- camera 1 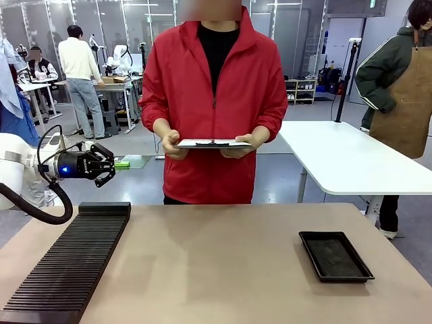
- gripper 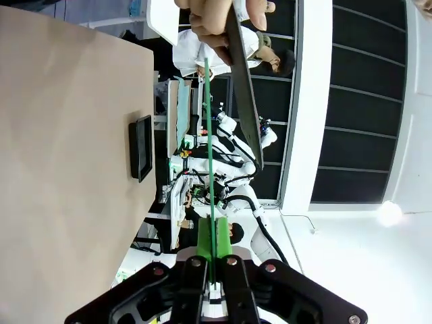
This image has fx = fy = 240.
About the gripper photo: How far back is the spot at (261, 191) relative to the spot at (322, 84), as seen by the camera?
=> 1.2 m
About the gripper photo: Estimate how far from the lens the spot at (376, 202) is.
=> 5.4 m
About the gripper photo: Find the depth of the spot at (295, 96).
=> 4.4 m
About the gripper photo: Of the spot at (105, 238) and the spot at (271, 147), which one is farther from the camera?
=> the spot at (271, 147)
